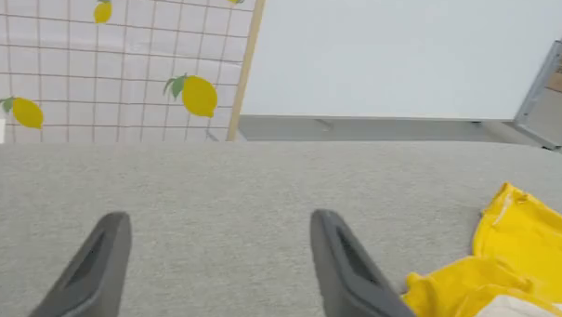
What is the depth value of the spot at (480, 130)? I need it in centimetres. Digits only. 179.0
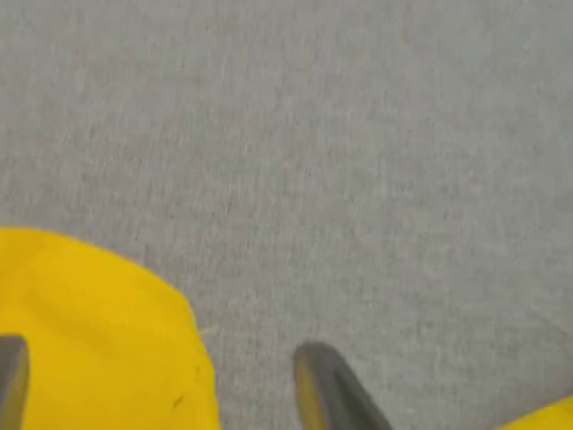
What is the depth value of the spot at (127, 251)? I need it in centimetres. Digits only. 19.1
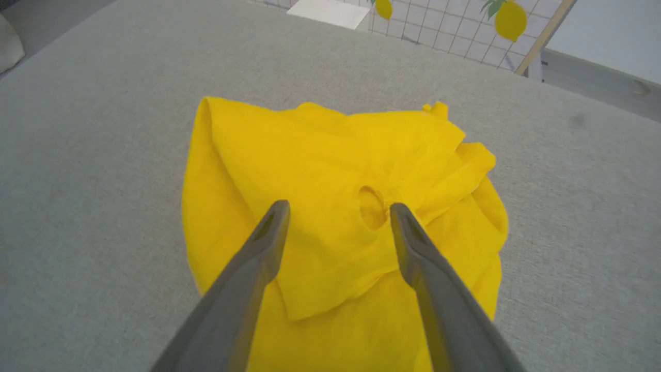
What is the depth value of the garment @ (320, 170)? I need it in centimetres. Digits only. 13.2
